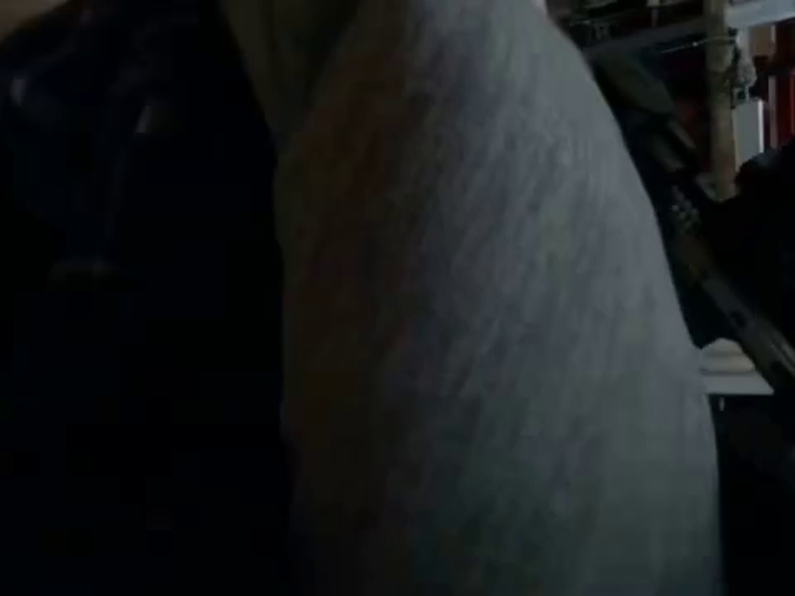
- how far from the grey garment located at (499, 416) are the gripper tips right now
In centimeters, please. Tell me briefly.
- From the fingertips, the distance to the grey garment located at (499, 416) comes to 5.2 cm.
